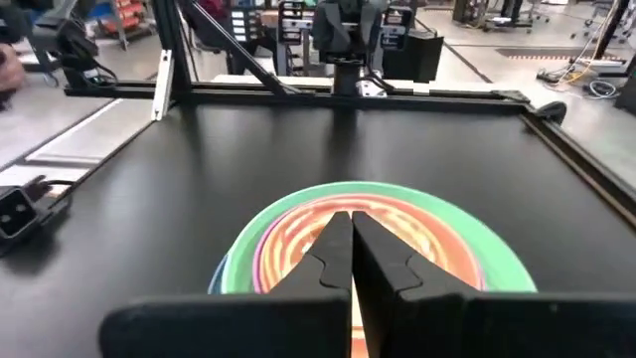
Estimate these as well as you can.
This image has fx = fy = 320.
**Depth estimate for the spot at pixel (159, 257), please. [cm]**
Depth: 34.4 centimetres.

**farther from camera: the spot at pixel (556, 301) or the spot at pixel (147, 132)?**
It's the spot at pixel (147, 132).

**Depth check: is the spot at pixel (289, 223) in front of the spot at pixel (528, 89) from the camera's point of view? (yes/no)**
yes

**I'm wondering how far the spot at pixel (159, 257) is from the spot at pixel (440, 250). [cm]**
About 28.7 centimetres.

